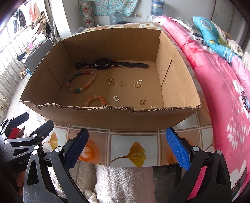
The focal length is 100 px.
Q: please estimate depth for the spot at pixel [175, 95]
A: 14.8 centimeters
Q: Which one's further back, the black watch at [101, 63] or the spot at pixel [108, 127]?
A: The black watch at [101, 63]
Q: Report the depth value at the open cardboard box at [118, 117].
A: 10.8 centimeters
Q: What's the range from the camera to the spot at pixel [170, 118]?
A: 11.2 centimeters
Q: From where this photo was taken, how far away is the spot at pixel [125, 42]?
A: 22.9 centimeters
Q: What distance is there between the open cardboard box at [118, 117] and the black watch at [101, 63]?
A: 21.1 centimeters
